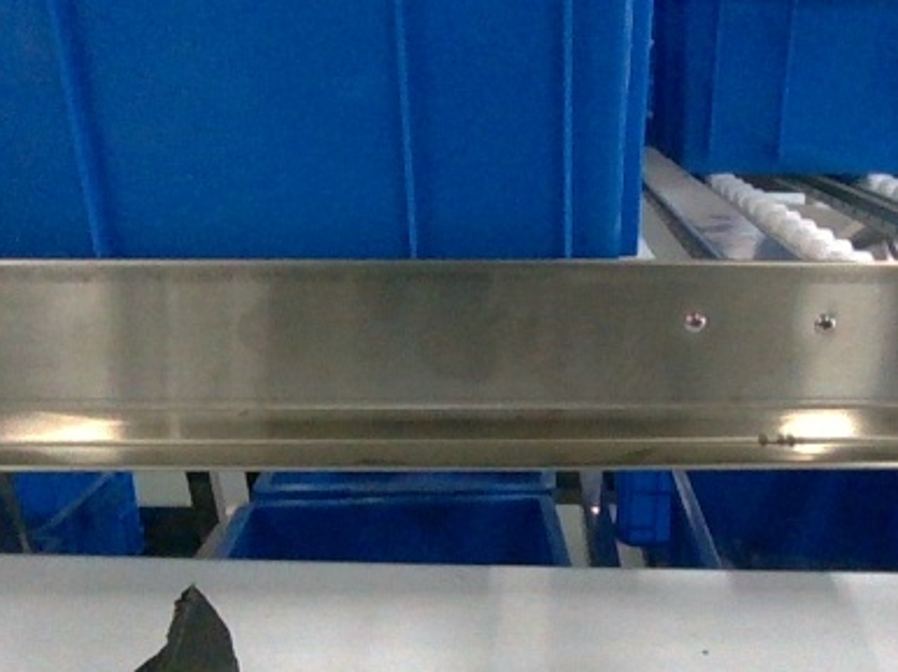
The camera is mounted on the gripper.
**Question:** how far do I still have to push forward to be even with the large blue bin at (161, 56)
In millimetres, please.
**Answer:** 327 mm

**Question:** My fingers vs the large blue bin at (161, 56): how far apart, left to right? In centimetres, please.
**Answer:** left by 16.2 cm

